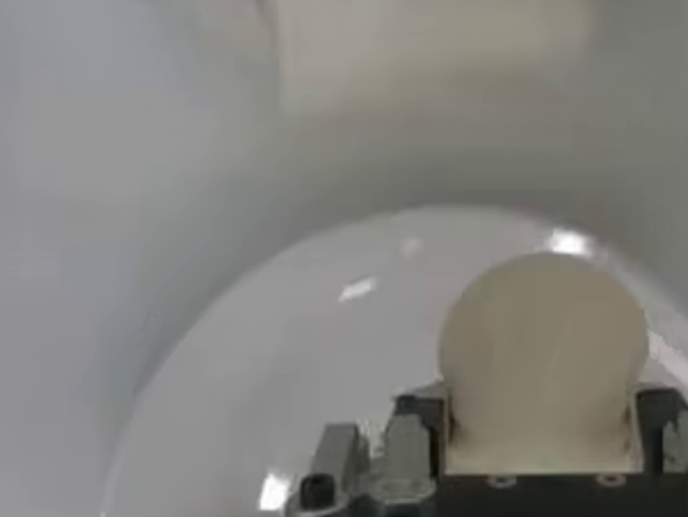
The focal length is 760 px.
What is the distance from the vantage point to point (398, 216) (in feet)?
1.176

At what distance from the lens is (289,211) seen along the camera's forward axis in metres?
0.381

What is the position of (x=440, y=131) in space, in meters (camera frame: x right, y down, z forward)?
(0.049, -0.064, 0.377)

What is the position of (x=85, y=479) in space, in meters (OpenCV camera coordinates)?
(-0.117, 0.103, 0.387)

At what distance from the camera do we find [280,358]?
371mm

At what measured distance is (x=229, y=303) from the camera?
362 mm

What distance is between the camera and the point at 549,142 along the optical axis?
373mm

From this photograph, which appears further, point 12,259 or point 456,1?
point 12,259

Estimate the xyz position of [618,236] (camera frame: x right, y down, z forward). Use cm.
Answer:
(14.1, -1.1, 37.1)

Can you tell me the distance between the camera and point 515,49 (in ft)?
0.624

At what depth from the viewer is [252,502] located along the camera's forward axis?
0.377 metres

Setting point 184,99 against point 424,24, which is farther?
point 184,99

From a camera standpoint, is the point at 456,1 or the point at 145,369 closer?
the point at 456,1

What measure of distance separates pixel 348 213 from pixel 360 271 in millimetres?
33

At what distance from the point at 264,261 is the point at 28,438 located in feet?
0.438

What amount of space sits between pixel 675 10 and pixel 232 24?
0.228 meters

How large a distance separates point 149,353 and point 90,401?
34 millimetres

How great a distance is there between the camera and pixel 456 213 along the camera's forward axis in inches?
14.06

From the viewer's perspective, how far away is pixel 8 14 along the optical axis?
39.1 centimetres

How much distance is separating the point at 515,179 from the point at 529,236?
0.034 meters

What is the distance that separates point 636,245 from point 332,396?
0.561 ft
